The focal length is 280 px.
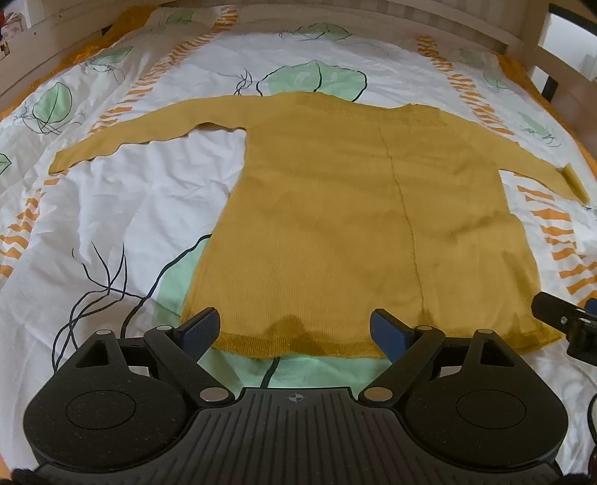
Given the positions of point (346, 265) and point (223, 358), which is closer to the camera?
point (223, 358)

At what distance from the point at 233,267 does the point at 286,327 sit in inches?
2.78

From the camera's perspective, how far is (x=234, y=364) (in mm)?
192

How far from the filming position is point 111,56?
0.498 meters

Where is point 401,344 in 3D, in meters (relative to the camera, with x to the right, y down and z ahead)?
(0.045, 0.041, 0.108)

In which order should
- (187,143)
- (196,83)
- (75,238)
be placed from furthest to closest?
(196,83) → (187,143) → (75,238)

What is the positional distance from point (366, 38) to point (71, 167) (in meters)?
0.916

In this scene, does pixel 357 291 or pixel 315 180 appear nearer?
pixel 357 291

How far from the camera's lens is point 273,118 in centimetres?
39.3

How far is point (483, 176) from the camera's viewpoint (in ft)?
1.087

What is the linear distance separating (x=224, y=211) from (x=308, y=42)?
2.311ft

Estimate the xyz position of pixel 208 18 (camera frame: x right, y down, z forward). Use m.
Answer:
(-0.357, -0.943, 0.801)

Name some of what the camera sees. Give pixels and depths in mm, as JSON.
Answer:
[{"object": "bed", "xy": [123, 209], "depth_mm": 272}]

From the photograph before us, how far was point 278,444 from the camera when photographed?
0.044 metres

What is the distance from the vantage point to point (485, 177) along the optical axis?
330 millimetres

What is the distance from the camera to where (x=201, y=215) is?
0.908ft

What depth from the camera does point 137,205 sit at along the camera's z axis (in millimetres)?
280

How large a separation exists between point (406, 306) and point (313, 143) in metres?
0.242
